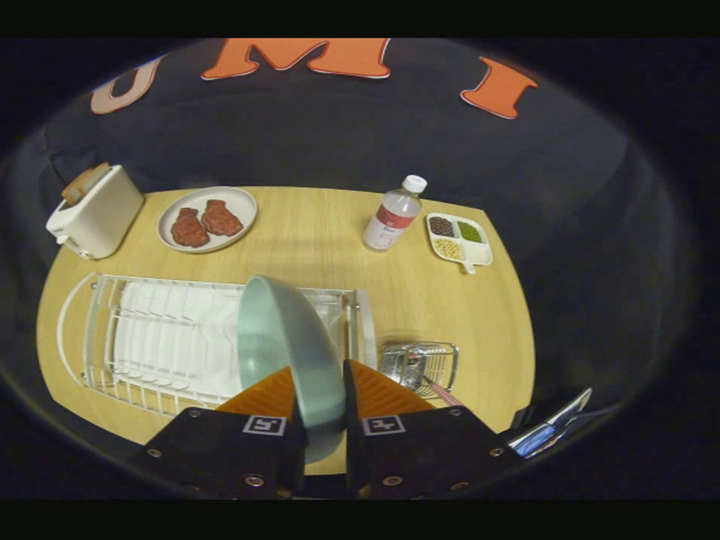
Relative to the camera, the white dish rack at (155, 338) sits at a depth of 25.8 centimeters.
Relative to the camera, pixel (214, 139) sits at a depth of 39.5 centimeters.
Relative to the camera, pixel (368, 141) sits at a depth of 48.5 centimeters.
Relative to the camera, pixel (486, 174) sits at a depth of 58.2 centimeters.
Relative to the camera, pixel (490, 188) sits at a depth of 63.1 centimeters.
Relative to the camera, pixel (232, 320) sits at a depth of 32.2 centimeters.
